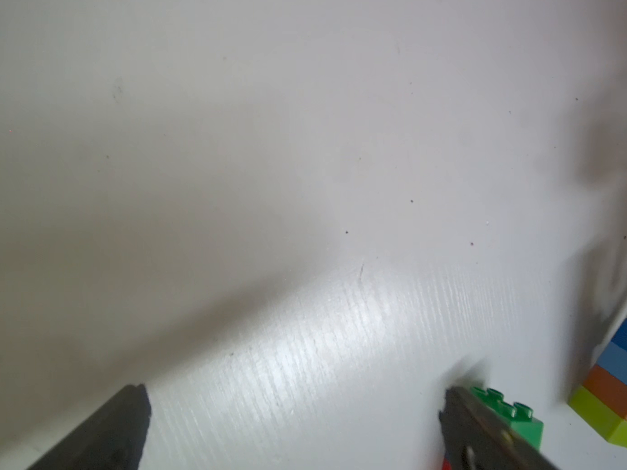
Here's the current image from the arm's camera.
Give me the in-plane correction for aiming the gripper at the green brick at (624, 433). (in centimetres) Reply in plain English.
The move is 23.2 centimetres right and 12.9 centimetres down.
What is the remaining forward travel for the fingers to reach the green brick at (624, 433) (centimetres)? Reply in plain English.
That'd be 6.7 centimetres.
